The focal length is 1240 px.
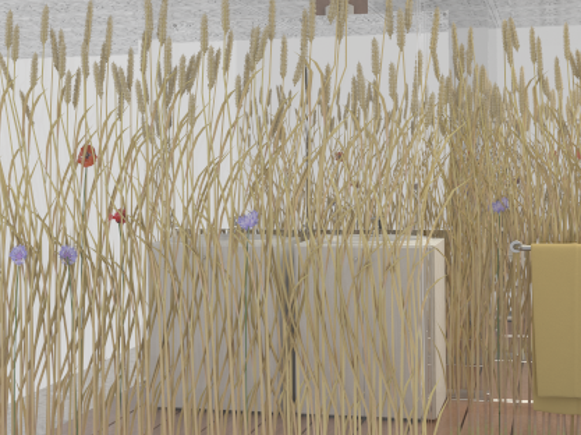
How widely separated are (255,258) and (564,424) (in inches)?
67.4

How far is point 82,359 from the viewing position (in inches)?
155

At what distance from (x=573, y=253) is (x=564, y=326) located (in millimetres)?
281

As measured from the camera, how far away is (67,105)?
12.8 ft

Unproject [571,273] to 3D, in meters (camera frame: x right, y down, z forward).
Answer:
(1.05, 0.21, 4.76)

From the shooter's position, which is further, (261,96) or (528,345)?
(528,345)

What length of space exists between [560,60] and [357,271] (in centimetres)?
156

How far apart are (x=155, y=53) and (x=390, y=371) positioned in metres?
1.21

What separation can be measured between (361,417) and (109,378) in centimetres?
81

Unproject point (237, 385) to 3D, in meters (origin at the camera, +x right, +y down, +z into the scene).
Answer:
(-0.17, 0.52, 3.84)

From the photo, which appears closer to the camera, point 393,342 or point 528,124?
point 393,342

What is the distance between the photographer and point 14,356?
399cm

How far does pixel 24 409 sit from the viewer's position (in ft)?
13.1

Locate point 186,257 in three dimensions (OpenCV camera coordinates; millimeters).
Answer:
(-327, 124, 3855)

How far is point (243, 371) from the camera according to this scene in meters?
3.84

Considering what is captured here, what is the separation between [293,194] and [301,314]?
1.20 ft

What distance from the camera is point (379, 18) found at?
3.70m

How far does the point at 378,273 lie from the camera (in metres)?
3.74

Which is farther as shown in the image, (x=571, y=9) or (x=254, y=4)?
(x=571, y=9)

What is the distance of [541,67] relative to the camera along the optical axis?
483 cm

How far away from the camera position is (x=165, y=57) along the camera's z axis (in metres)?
3.84
